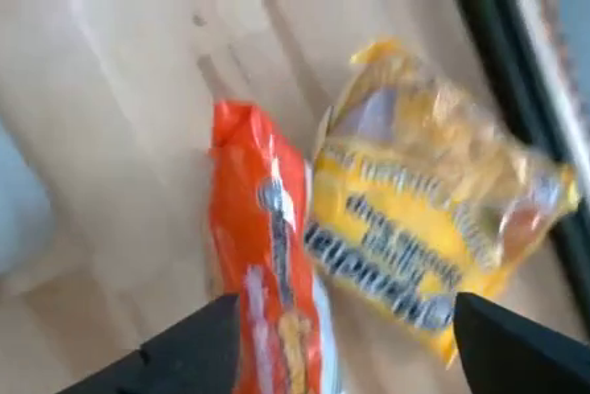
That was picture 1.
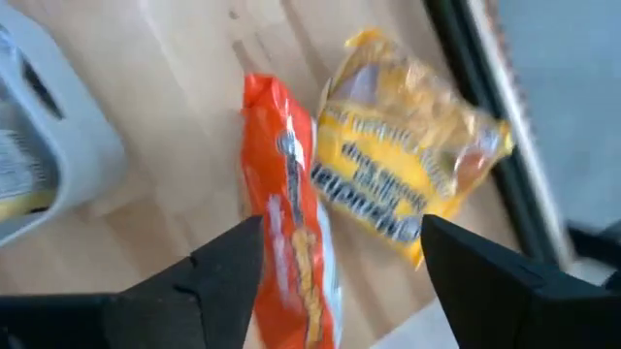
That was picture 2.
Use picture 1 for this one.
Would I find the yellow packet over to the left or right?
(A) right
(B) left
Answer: A
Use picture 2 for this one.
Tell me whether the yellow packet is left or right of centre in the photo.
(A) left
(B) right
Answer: B
